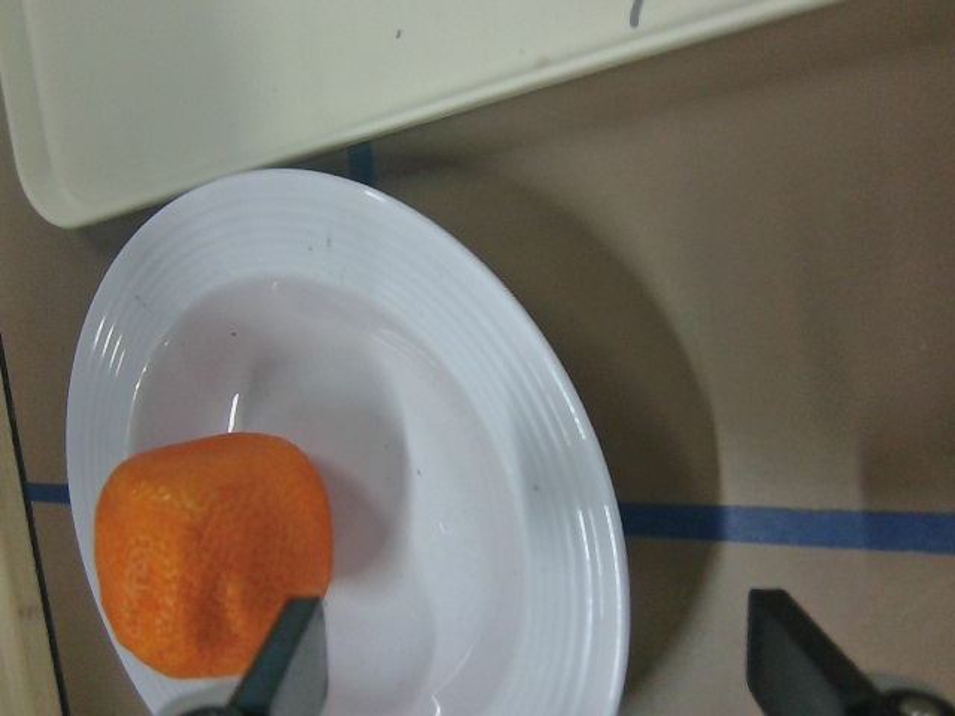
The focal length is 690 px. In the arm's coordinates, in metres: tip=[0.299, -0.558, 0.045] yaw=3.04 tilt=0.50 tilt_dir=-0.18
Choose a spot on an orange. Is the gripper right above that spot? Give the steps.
Orange: at (214, 525)
Going straight down, the gripper lands at: (565, 576)
Offset right in the image ≈ -0.087 m
Offset up in the image ≈ 0.011 m
Image right, in the arm's axes = (cos(yaw), sin(yaw)) = (cos(3.04), sin(3.04)) = (-0.995, 0.101)
Image up, in the arm's axes = (-sin(yaw), cos(yaw)) = (-0.101, -0.995)
Move = offset right × image right + offset up × image up = -0.087 × (-0.995, 0.101) + 0.011 × (-0.101, -0.995) = (0.085, -0.020) m
New position = tip + move = (0.299, -0.558) + (0.085, -0.020) = (0.384, -0.578) m
Distance to move = √(0.085² + (-0.020)²) = 0.087 m
Lined up (within 0.02 m)? 0.087 ≥ 0.02, so no
